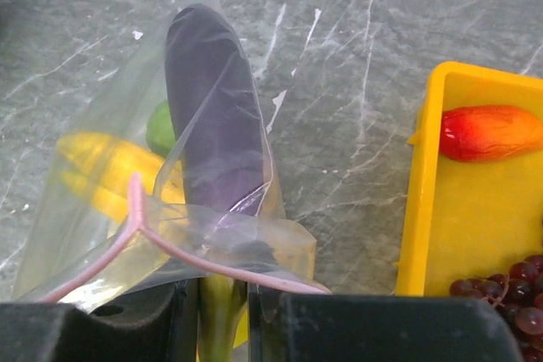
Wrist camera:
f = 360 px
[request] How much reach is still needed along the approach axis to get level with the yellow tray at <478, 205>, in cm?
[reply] Around 14.1 cm forward.
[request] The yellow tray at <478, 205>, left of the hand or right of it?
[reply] Right, that's it.
